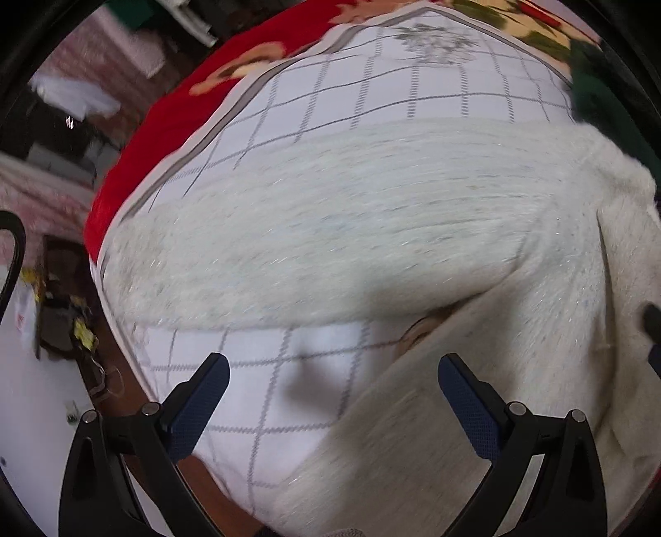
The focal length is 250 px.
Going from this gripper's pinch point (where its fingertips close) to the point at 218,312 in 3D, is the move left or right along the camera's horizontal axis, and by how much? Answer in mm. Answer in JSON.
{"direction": "left", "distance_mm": 89}

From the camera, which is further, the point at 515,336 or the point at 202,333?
the point at 202,333

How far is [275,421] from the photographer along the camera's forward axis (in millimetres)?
167

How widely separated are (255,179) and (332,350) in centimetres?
15.7

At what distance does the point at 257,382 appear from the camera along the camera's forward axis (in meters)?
0.177

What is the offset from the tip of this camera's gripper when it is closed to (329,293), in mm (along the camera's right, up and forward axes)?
(2, 27, 44)

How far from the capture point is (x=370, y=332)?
0.540ft

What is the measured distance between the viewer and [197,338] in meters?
0.197

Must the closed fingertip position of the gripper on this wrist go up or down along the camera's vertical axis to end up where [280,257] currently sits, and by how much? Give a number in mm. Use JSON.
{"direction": "up", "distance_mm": 53}

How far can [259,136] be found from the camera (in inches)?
8.45

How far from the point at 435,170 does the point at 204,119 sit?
27.4cm

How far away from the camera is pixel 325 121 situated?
0.200 meters

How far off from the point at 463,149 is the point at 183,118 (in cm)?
33.7

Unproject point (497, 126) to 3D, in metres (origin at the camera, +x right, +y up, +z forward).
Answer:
(0.157, 0.144, 0.160)

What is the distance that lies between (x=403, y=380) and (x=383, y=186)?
137 millimetres

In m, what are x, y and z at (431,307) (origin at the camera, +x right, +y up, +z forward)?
(0.070, -0.016, 0.157)

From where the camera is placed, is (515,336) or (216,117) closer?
(515,336)

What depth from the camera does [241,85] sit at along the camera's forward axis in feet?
0.761

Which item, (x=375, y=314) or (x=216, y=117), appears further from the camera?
(x=216, y=117)

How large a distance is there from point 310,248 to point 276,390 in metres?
0.108

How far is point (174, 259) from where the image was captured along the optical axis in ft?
0.711

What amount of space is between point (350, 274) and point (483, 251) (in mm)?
98

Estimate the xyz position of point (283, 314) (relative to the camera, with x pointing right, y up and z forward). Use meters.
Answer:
(-0.031, -0.023, 0.181)

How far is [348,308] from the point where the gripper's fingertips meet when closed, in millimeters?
45

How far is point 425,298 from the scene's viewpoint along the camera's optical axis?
6.24 inches

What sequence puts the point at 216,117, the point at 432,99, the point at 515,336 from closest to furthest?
the point at 515,336
the point at 432,99
the point at 216,117

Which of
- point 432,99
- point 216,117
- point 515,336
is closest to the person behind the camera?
point 515,336
